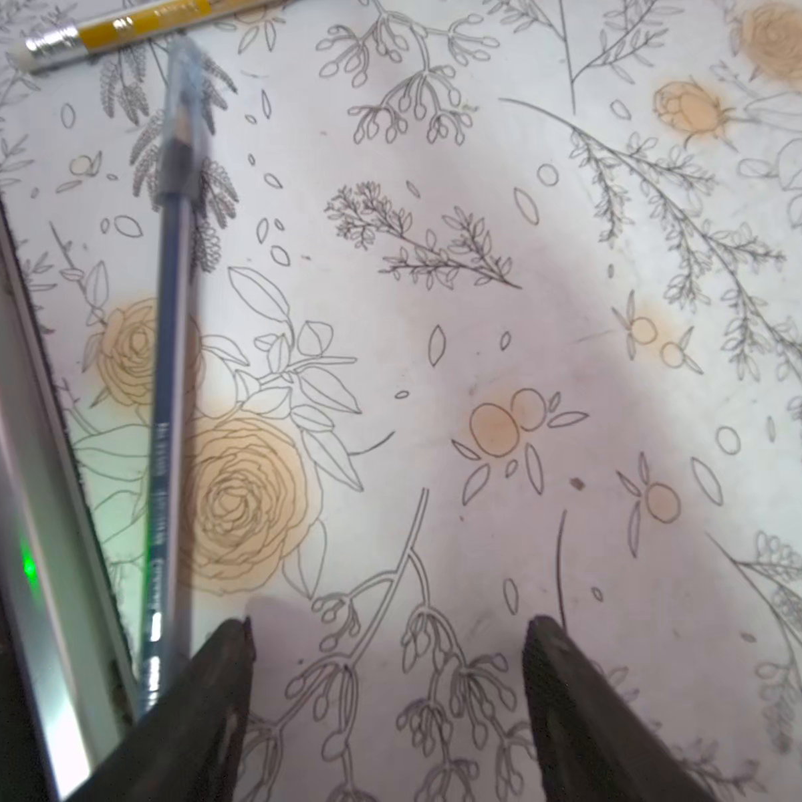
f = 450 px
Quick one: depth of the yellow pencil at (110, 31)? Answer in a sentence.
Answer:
It's 5.2 in away.
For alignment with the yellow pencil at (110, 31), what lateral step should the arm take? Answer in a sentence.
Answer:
My estimate is 3.3 in left.
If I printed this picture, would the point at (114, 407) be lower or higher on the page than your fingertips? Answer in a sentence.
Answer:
The point at (114, 407) is higher in the picture.
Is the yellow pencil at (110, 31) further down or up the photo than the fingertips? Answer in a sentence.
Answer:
The yellow pencil at (110, 31) is further up in the photo.
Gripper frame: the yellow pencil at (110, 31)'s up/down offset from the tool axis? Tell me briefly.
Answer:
Target offset 4.6 in up.
